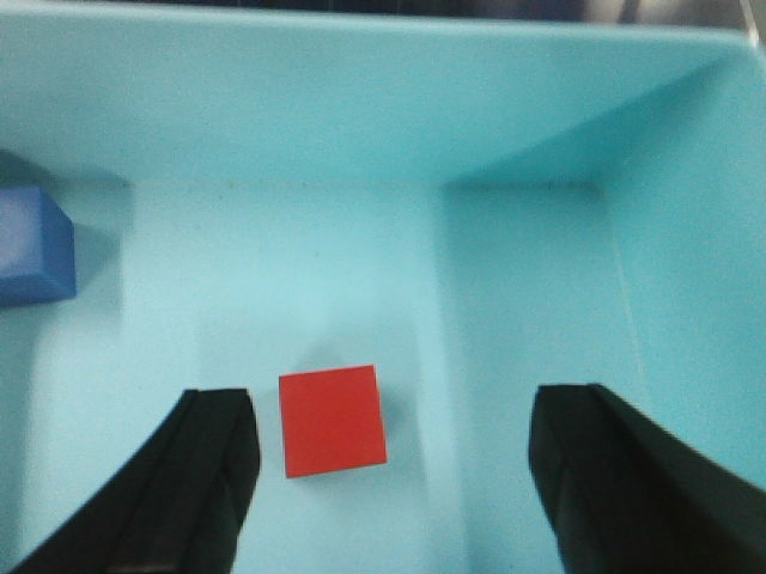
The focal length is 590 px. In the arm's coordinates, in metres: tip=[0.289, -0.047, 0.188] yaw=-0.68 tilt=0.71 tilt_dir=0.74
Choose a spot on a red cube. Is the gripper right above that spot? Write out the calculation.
Red cube: pixel (333, 419)
Going straight down, the gripper lands at: (344, 437)
Error right in the picture: about -0.004 m
Error up in the picture: about 0.007 m
Picture right, in the arm's axes = (cos(yaw), sin(yaw)) = (cos(-0.68), sin(-0.68)) = (0.778, -0.629)
Picture up, in the arm's axes = (-sin(yaw), cos(yaw)) = (0.629, 0.778)
Move = error right * picture right + error up * picture up = -0.004 * (0.778, -0.629) + 0.007 * (0.629, 0.778) = (0.001, 0.008) m
Target = tip + move = (0.289, -0.047) + (0.001, 0.008) = (0.290, -0.039) m
Length of the move = sqrt(0.001^2 + 0.008^2) = 0.008 m
Lined up (within 0.02 m)? 0.008 < 0.02, so yes
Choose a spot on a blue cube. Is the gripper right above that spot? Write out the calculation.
Blue cube: pixel (30, 245)
Going straight down, the gripper lands at: (344, 437)
Error right in the picture: about -0.117 m
Error up in the picture: about 0.066 m
Picture right, in the arm's axes = (cos(yaw), sin(yaw)) = (cos(-0.68), sin(-0.68)) = (0.778, -0.629)
Picture up, in the arm's axes = (-sin(yaw), cos(yaw)) = (0.629, 0.778)
Move = error right * picture right + error up * picture up = -0.117 * (0.778, -0.629) + 0.066 * (0.629, 0.778) = (-0.050, 0.125) m
Target = tip + move = (0.289, -0.047) + (-0.050, 0.125) = (0.239, 0.078) m
Length of the move = sqrt((-0.050)^2 + 0.125^2) = 0.135 m
Lined up (within 0.02 m)? 0.135 >= 0.02, so no
